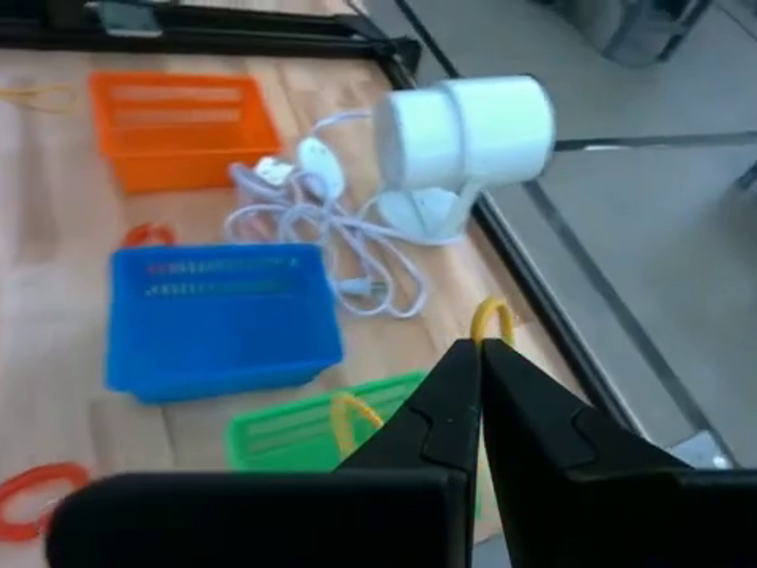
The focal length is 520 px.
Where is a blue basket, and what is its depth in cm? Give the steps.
Location: (224, 325)
Edge pixels: (221, 247), (224, 393)
Size in the image = sqrt((224 - 221)**2 + (393 - 247)**2) = 146 px
True size ~ 11.6 cm
Depth = focal length * true size / size in the image = 520 * 11.6 / 146 = 41.3 cm
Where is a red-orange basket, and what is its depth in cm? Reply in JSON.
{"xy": [185, 125], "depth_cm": 53.1}
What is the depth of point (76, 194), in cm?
45.1
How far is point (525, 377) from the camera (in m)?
0.09
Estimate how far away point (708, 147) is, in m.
3.07
